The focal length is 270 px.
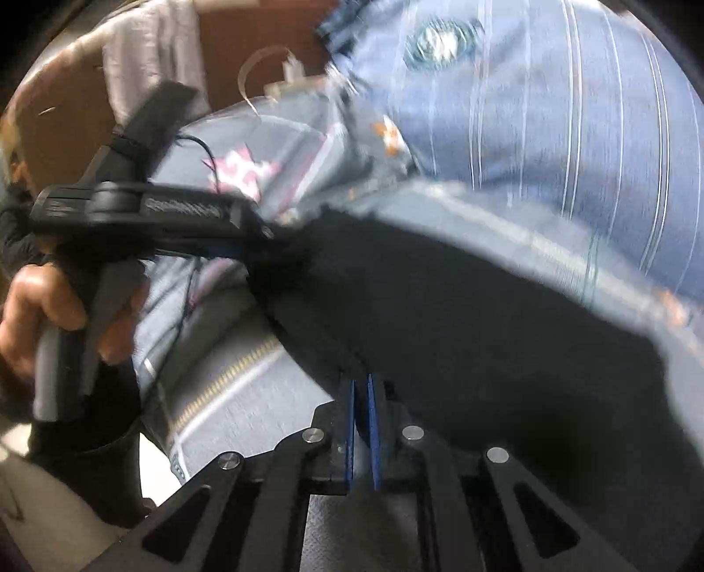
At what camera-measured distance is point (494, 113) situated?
0.891 feet

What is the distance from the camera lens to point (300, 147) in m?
0.303

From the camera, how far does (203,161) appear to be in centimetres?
25.7

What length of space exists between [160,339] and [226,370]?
0.295ft

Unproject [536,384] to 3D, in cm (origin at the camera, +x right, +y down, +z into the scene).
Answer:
(10.3, 4.4, 12.3)

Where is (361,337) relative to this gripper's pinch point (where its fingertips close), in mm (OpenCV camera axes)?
(4, -17, 35)

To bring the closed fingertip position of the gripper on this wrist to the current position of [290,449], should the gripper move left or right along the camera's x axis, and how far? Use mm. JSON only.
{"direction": "left", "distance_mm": 20}

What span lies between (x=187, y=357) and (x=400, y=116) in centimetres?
45.0

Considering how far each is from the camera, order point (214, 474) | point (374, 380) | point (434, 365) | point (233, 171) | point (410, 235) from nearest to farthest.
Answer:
point (214, 474), point (374, 380), point (434, 365), point (410, 235), point (233, 171)

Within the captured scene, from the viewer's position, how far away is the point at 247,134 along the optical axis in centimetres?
28.3

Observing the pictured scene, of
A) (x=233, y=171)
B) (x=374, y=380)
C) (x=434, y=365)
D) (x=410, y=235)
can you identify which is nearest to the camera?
(x=374, y=380)

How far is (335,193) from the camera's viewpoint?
29.3 cm

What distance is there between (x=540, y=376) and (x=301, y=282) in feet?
0.576

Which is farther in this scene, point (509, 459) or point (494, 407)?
point (494, 407)

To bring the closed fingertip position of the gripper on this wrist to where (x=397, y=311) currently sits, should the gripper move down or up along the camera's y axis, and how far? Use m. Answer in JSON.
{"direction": "up", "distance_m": 0.033}

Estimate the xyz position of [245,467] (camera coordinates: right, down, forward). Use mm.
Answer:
(-32, 48, 66)

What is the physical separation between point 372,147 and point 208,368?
14.80 inches

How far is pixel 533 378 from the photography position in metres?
0.126

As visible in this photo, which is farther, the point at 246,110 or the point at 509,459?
the point at 246,110

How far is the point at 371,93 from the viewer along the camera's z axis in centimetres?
35.4

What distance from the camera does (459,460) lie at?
69 mm

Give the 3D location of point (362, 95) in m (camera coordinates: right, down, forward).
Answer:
(0.016, -0.364, 0.364)

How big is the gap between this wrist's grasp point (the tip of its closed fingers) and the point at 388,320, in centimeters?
5.2

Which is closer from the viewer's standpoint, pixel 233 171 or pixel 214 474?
pixel 214 474

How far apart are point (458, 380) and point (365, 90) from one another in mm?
466

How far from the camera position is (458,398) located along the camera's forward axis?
0.130 m

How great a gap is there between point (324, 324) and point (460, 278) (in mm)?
100
